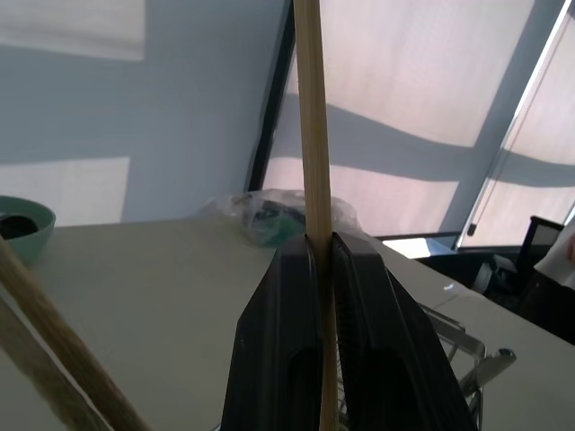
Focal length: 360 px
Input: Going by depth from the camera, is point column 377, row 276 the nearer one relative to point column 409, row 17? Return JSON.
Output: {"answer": true}
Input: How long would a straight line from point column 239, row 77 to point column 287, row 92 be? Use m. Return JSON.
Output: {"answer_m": 0.154}
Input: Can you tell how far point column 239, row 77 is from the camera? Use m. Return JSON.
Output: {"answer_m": 0.825}
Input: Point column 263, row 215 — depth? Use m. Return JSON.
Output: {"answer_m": 0.575}
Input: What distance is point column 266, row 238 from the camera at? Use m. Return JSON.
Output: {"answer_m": 0.584}
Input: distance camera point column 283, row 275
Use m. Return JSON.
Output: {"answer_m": 0.072}
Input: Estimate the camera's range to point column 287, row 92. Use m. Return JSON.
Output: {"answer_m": 0.931}
